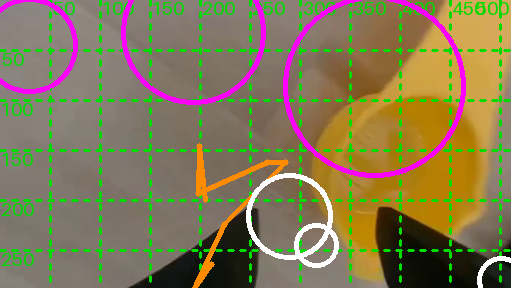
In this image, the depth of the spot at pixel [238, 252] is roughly 3 in.
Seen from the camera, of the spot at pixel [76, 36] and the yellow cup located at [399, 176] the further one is the yellow cup located at [399, 176].
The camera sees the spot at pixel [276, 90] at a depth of 5 in.
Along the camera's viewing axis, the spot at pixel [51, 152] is 4 in out.
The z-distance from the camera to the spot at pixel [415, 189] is 5 in.
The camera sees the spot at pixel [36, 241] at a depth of 5 in.
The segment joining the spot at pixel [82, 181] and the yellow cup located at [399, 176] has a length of 4 in.
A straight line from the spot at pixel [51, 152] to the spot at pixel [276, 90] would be 3 in long.
